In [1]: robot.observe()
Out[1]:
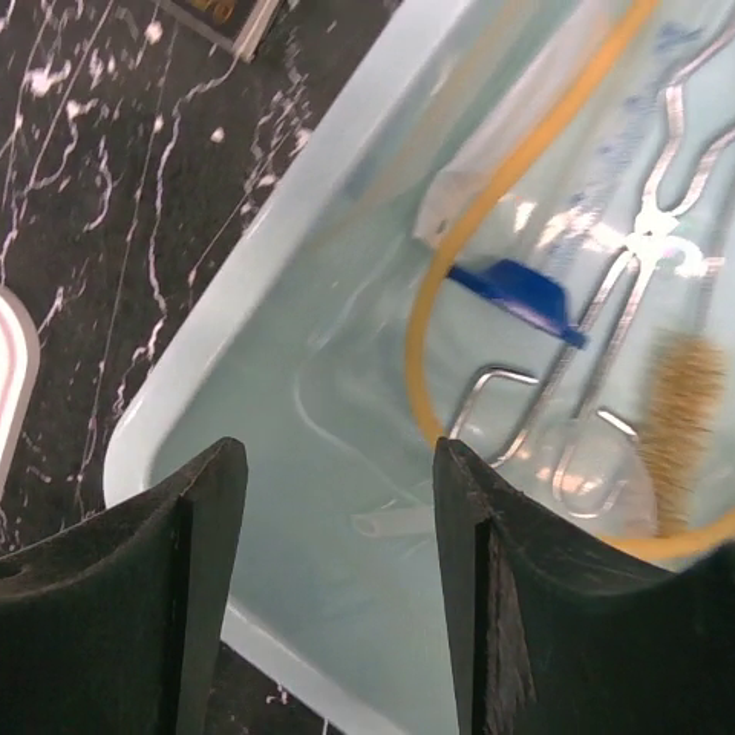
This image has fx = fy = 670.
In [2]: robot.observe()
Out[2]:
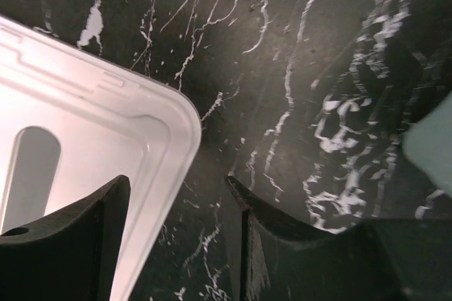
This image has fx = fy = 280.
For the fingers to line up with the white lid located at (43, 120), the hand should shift ninety-seven millimetres left.
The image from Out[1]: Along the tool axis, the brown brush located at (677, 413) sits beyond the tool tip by seventy-eight millimetres.
